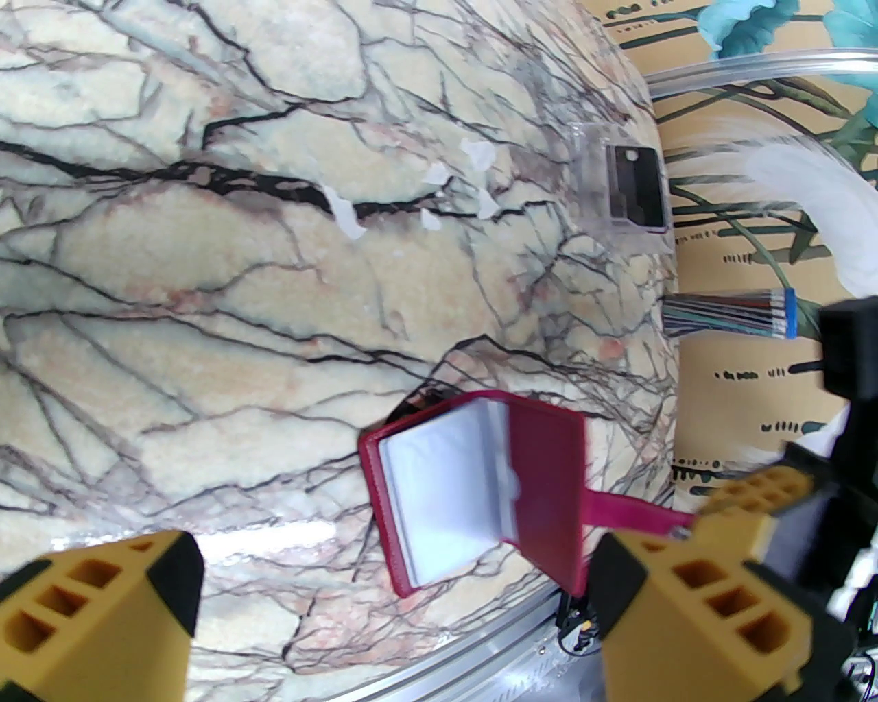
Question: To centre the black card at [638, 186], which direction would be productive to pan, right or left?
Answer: right

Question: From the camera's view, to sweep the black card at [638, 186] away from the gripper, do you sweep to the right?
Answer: yes

